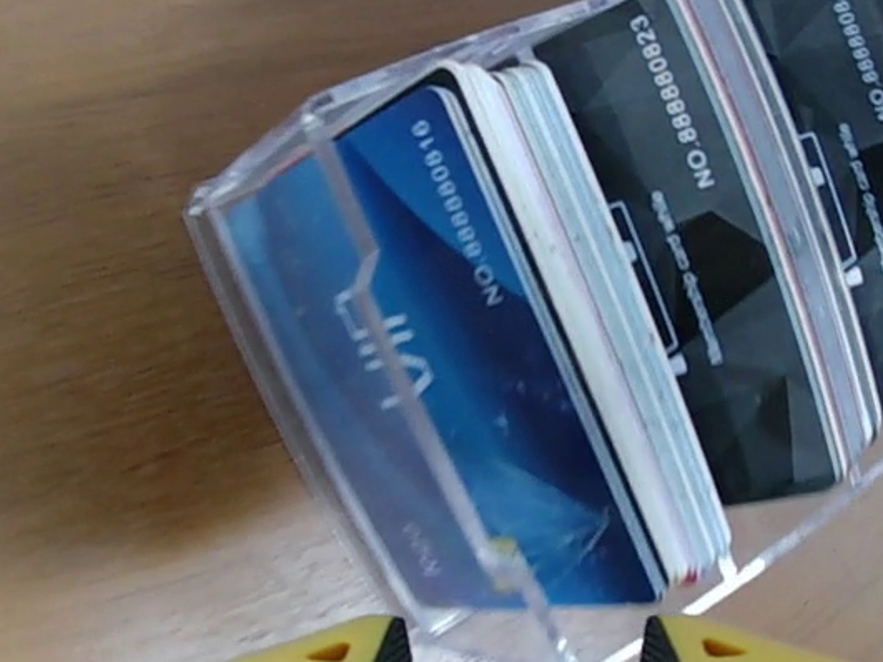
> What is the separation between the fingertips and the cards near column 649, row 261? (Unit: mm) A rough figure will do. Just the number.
54
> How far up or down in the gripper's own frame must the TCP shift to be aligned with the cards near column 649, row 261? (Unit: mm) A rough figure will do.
up 43
